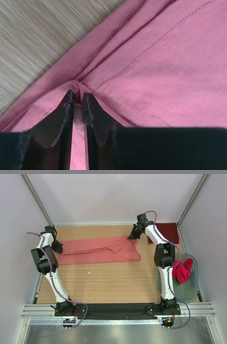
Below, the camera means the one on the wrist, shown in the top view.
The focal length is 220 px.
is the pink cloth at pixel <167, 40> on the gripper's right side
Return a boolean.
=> True
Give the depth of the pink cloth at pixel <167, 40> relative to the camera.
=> The estimated depth of the pink cloth at pixel <167, 40> from the camera is 15.0 centimetres.
